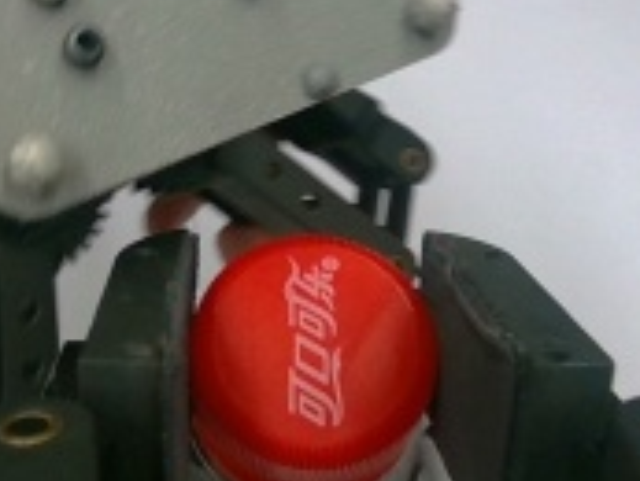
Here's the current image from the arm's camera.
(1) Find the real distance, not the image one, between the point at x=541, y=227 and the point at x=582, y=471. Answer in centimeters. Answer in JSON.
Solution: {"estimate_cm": 27.0}
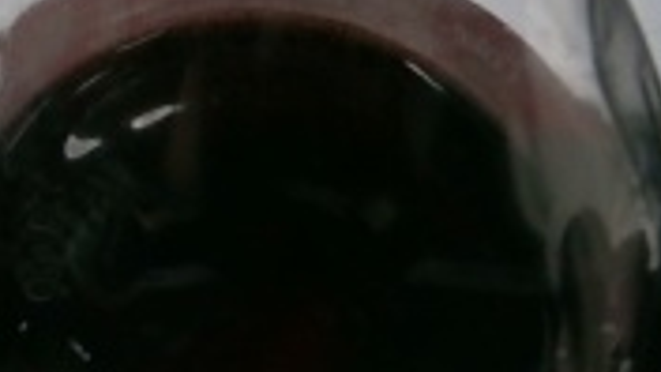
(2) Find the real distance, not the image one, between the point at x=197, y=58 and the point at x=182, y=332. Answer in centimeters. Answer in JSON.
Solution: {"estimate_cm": 2.3}
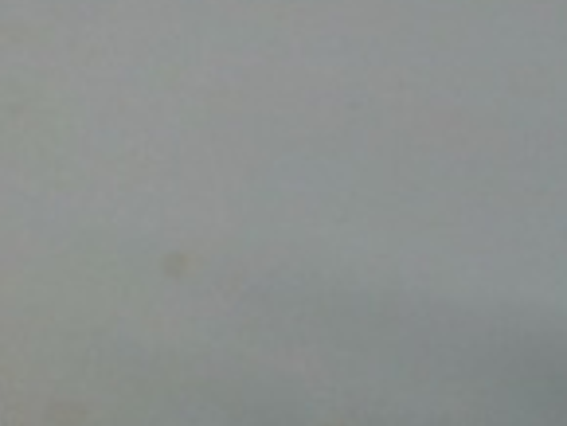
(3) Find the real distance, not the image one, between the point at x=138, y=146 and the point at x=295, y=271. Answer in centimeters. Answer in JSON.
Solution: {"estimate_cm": 6.2}
